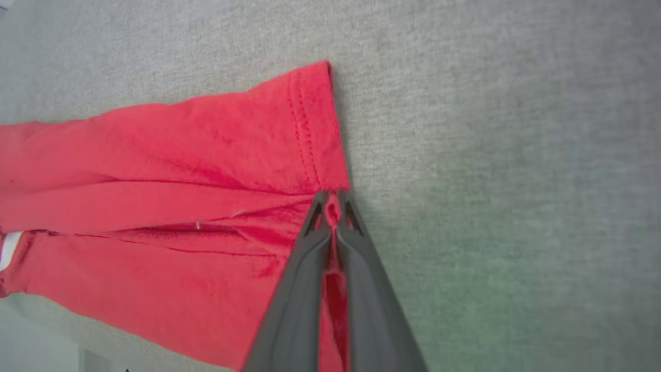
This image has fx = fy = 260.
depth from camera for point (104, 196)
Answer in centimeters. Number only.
16.3
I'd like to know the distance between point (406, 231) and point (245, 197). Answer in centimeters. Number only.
7.6
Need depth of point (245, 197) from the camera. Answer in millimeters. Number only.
123
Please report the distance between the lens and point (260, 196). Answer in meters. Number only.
0.120
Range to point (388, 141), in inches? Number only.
4.0
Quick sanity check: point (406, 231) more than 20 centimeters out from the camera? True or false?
false
